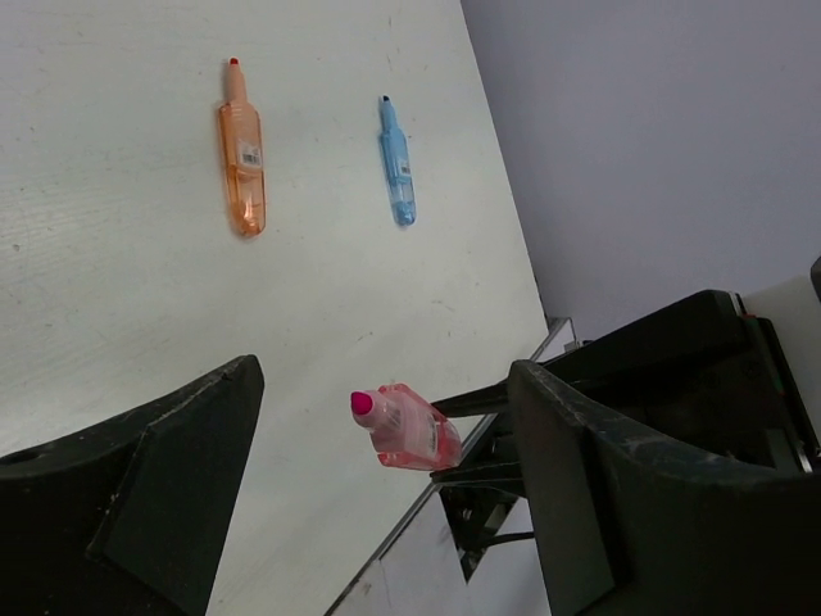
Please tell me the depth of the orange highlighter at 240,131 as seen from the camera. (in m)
Depth: 0.319 m.
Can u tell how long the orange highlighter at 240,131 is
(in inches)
Approximately 4.6 in.
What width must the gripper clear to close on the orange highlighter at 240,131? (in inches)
Looks like 0.9 in.
